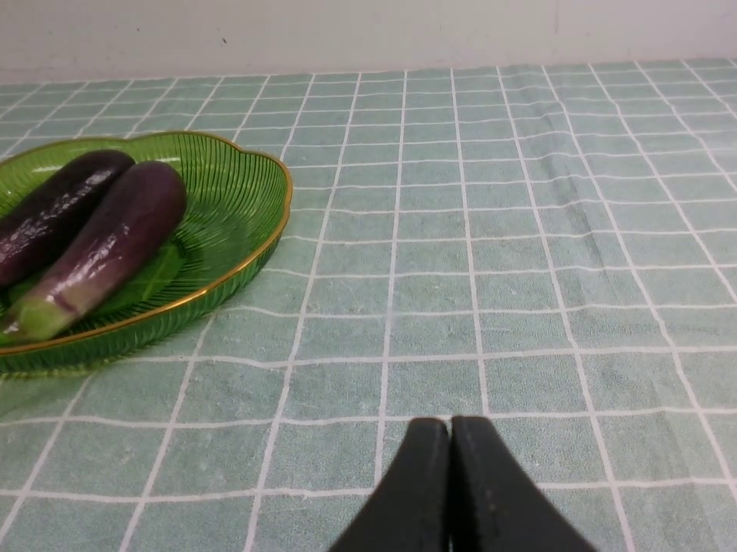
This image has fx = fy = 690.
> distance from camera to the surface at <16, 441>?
About 0.326 meters from the camera.
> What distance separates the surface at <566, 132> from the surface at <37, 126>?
About 0.477 meters, straight-line.
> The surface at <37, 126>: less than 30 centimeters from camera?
nope
